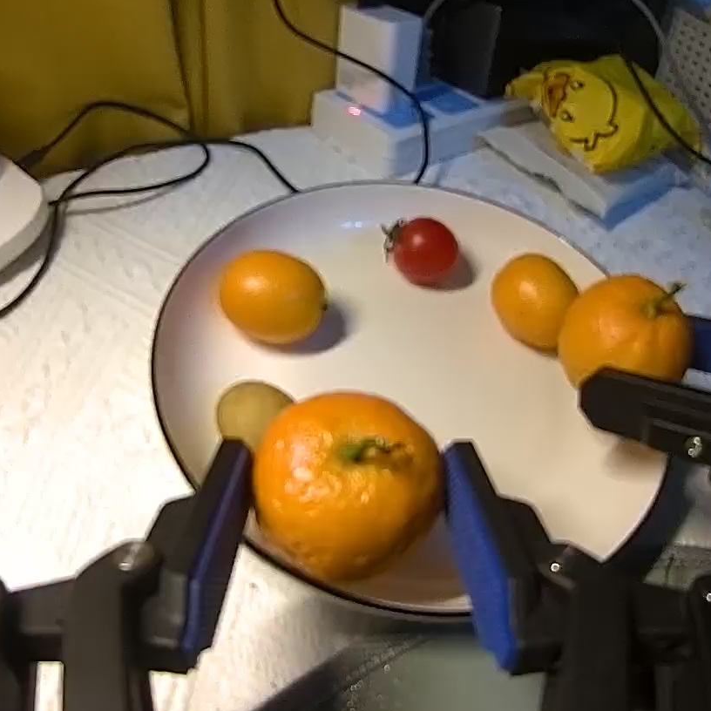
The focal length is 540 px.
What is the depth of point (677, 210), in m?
0.297
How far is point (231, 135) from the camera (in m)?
0.298
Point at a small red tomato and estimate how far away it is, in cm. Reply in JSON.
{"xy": [422, 246], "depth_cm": 20.1}
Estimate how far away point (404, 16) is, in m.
0.254
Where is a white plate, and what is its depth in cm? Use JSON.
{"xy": [436, 352], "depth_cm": 19.3}
